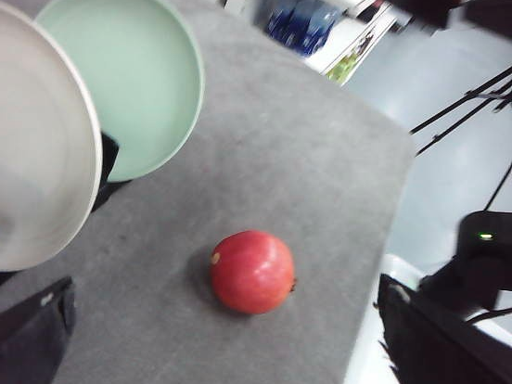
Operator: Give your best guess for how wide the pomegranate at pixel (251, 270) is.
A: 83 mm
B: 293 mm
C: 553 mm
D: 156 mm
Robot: A
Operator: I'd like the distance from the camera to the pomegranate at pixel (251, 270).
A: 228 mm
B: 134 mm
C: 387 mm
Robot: C
